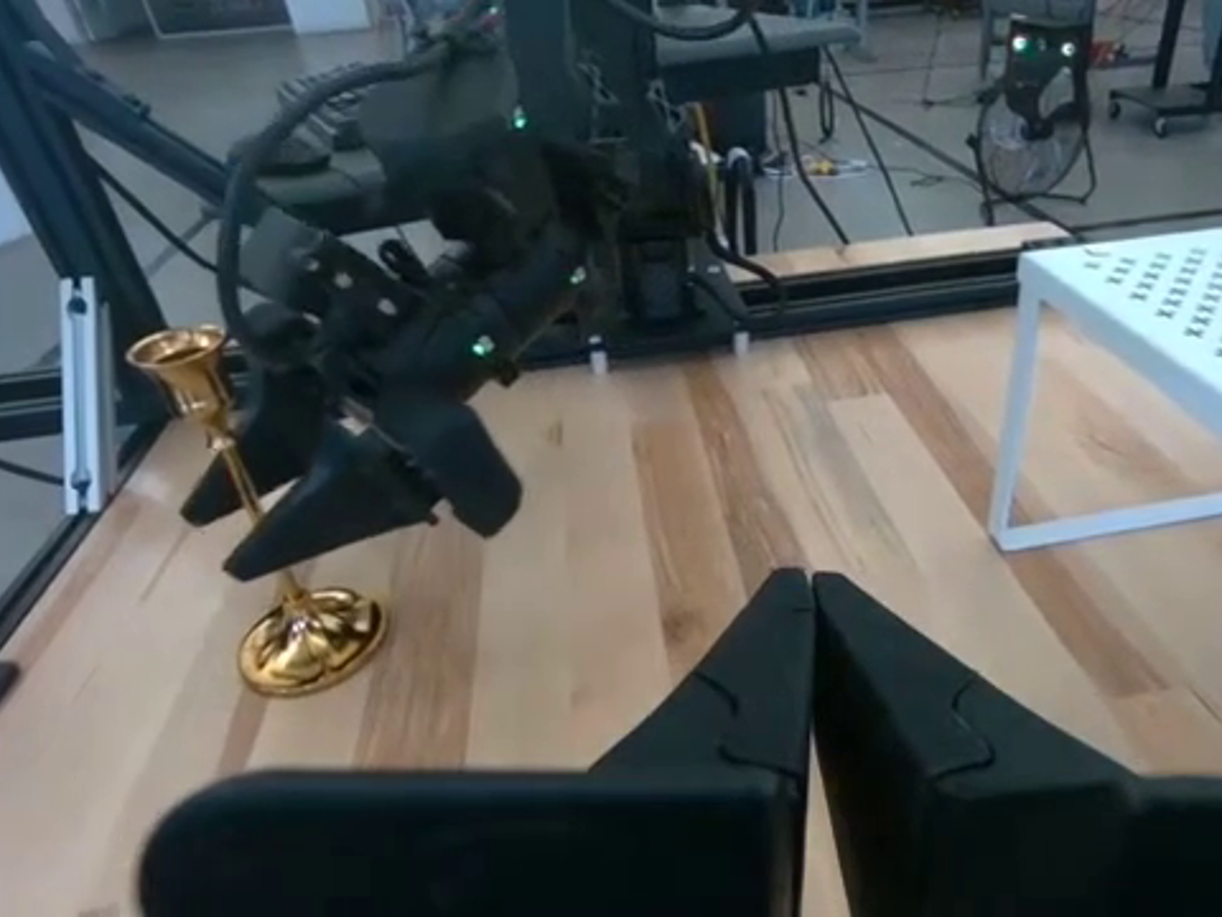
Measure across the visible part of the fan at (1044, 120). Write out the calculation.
Real size: about 47.3 cm
Endpoints: (979, 119), (1088, 121)
Apparent size = sqrt((1088 - 979)^2 + (121 - 119)^2) = 109 px
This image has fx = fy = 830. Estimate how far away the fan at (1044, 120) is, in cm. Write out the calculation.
Distance from the camera = focal length * real size / apparent size = 830 * 47.3 / 109 = 360.2 cm
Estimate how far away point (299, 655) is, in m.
0.370
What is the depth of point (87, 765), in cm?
33.7
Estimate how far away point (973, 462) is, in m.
0.485
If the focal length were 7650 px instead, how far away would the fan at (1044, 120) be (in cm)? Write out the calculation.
Distance from the camera = focal length * real size / apparent size = 7650 * 47.3 / 109 = 3319.7 cm
